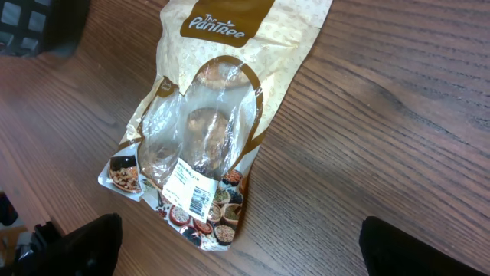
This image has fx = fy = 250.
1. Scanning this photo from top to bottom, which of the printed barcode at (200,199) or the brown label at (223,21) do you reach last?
The printed barcode
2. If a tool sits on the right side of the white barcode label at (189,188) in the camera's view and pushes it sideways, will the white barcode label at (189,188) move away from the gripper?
Yes
